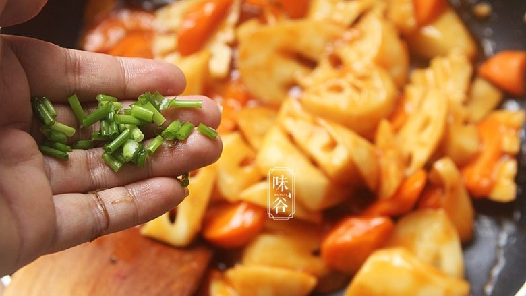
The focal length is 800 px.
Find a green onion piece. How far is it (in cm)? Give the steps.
Location: (186, 104)
Endpoints: (170, 104), (202, 104)
Size in pixels = 202 - 170 = 32 px
Real size ≈ 1.3 cm
Distance from the camera = focal length · real size / size in pixels = 800 · 1.3 / 32 = 32.5 cm
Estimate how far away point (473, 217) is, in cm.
39.1
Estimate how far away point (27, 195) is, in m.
0.289
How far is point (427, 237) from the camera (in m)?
0.366
